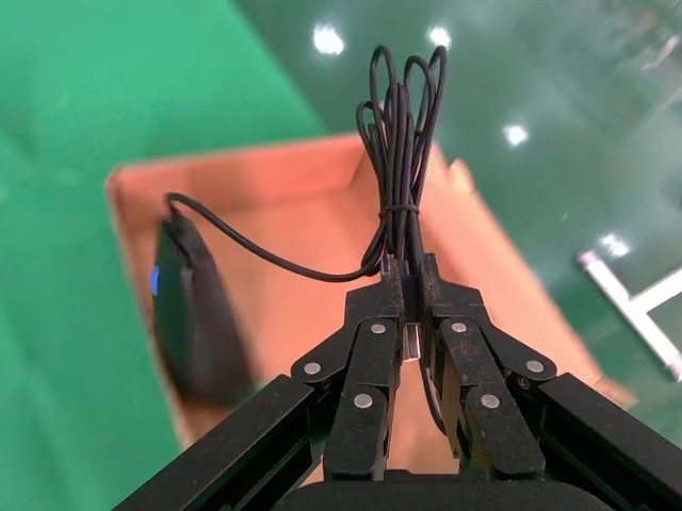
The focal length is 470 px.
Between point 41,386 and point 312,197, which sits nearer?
point 41,386

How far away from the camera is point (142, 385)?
285 mm

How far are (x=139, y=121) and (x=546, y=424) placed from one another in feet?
1.285

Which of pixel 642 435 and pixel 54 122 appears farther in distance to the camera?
pixel 54 122

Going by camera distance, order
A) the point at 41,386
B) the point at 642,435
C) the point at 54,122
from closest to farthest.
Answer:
the point at 642,435, the point at 41,386, the point at 54,122

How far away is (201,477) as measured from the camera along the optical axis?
0.073 m

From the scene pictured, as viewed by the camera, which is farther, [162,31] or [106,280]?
[162,31]

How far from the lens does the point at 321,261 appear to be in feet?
1.171

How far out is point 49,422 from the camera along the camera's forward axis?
0.861ft

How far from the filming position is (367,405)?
8.7cm

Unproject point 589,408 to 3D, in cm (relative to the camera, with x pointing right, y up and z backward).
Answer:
(4.7, -2.9, -8.4)

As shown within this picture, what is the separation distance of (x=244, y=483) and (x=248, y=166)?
10.75 inches

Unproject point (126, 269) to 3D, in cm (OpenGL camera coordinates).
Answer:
(-14.2, -1.0, -32.1)

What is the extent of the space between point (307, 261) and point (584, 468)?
11.07 inches

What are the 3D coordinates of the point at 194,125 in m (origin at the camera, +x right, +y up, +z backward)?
(-0.124, 0.112, -0.409)

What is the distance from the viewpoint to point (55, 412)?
26.6 cm

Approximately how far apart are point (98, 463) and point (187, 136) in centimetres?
25.4

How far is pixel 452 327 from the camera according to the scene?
0.113 metres

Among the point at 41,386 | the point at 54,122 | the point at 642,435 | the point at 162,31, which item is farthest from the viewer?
the point at 162,31

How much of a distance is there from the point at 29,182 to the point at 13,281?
78 mm

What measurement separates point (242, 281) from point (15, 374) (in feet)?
0.446

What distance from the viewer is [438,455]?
301 mm

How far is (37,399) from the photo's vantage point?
26.7 centimetres
